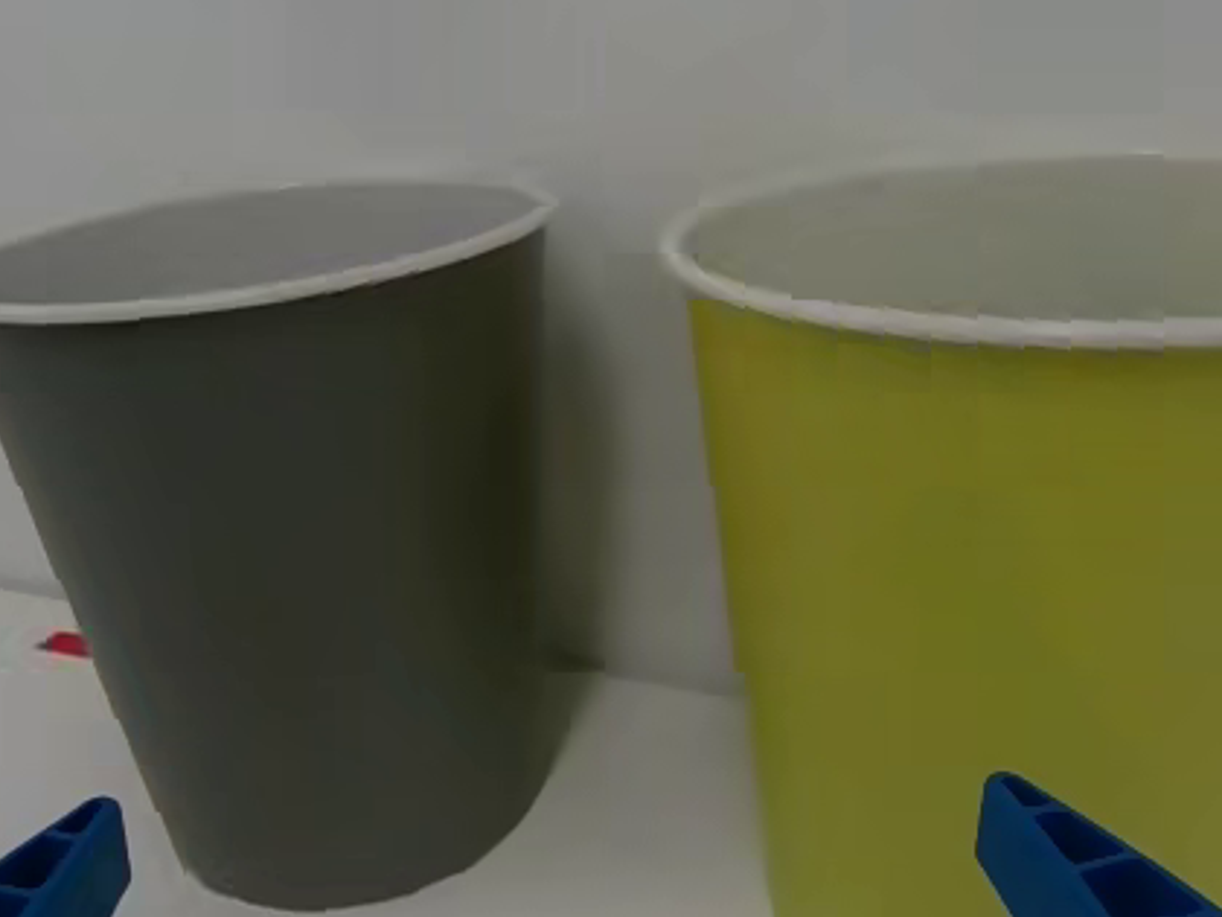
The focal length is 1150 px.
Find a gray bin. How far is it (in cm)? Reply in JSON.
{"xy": [295, 507], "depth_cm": 33.4}
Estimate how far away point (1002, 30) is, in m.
0.361
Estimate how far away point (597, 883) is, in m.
0.408
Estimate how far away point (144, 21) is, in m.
0.486
